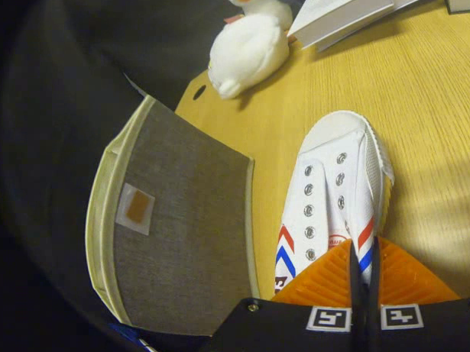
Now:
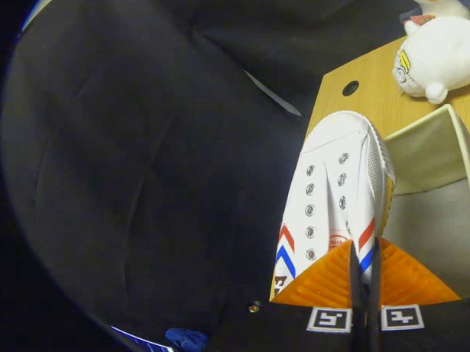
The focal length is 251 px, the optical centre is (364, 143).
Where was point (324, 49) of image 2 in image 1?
[189, 55]
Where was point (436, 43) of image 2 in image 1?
[228, 41]
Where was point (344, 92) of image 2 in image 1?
[194, 97]
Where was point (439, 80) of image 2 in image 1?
[231, 76]
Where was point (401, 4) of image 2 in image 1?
hidden
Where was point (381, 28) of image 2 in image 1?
hidden
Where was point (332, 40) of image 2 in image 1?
[196, 47]
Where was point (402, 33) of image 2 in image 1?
hidden
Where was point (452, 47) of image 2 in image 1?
[240, 43]
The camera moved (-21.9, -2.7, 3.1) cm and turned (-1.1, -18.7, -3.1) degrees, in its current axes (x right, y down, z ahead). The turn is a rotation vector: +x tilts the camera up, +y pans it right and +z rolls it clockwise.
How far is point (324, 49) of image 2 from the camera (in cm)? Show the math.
Match in image 1: (189, 55)
Lens distortion: too large to triangulate
Depth by eye ≈ 83.1 cm
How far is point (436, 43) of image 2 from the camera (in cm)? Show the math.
Match in image 1: (228, 41)
Lens distortion: too large to triangulate
Depth by eye ≈ 37.7 cm
